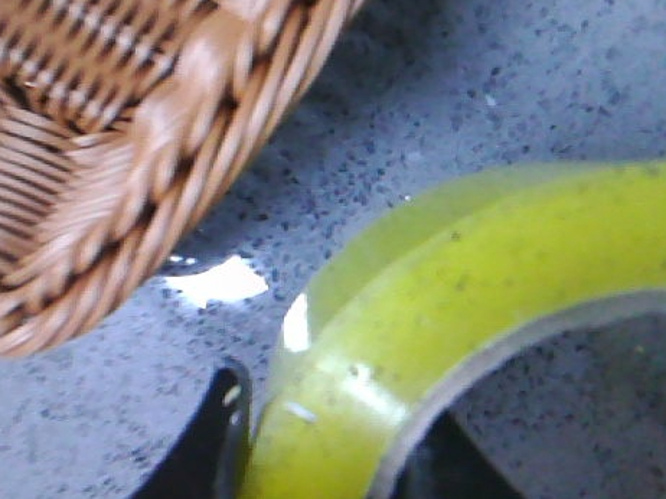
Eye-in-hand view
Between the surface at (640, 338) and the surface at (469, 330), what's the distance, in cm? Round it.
13 centimetres

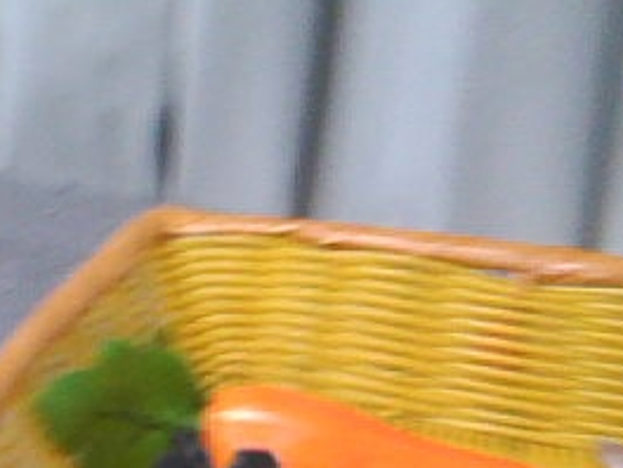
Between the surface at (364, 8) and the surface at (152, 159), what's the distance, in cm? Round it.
15 centimetres

